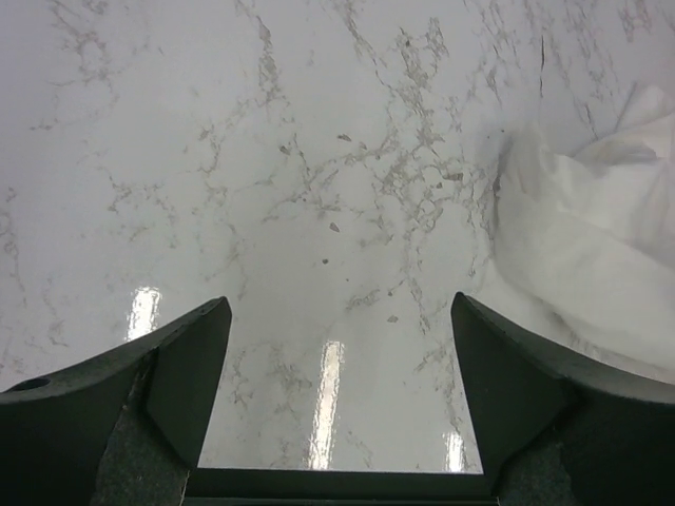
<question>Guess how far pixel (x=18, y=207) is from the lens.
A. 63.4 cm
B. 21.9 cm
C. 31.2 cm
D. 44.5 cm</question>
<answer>C</answer>
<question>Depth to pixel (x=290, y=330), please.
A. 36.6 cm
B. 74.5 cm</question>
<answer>A</answer>
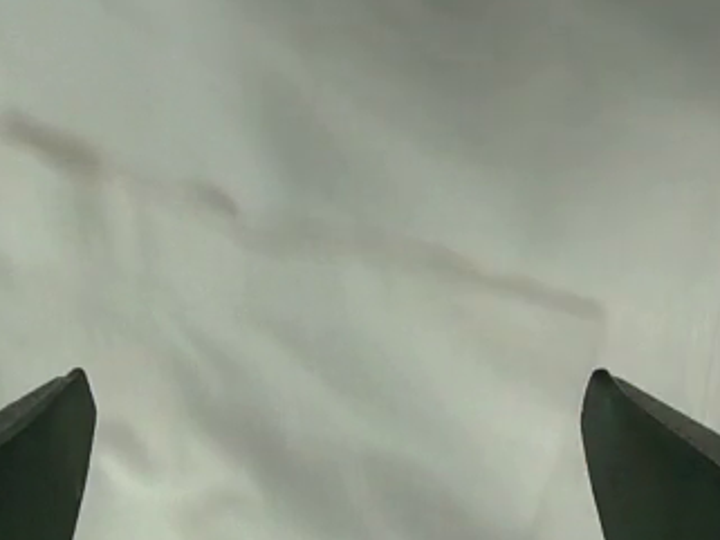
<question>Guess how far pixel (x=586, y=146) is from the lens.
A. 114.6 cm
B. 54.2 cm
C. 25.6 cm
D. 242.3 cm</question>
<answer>C</answer>
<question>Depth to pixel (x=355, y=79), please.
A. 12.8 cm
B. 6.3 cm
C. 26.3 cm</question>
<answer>C</answer>
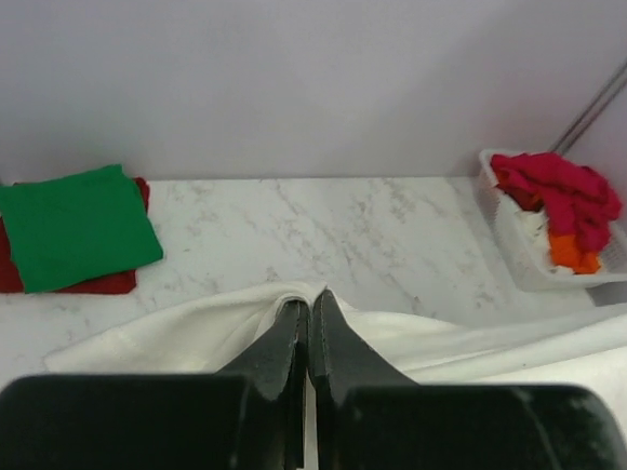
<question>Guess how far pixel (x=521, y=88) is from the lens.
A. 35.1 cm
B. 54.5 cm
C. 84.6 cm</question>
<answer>C</answer>
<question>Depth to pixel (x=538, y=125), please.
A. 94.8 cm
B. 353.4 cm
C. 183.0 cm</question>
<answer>A</answer>
